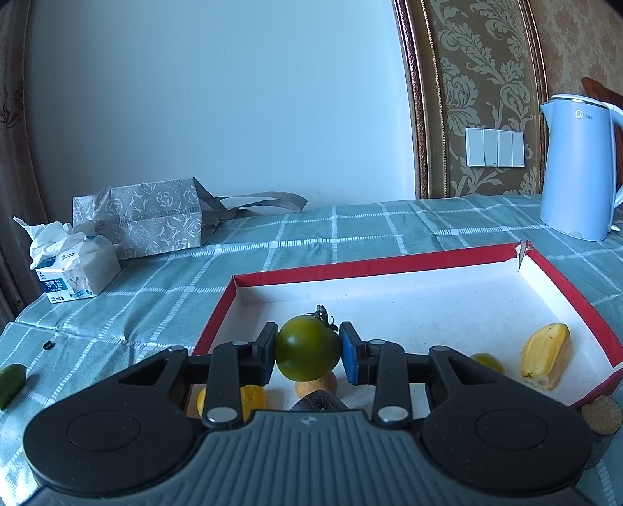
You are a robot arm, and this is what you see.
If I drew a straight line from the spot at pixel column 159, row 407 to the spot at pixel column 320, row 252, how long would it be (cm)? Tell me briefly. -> roughly 34.1 centimeters
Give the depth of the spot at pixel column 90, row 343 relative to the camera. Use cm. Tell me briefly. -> Somewhere near 25.6 centimeters.
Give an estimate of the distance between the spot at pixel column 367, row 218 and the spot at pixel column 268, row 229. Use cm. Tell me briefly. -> My estimate is 17.1 centimeters.
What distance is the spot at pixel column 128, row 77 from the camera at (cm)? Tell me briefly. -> 58.7 centimeters.
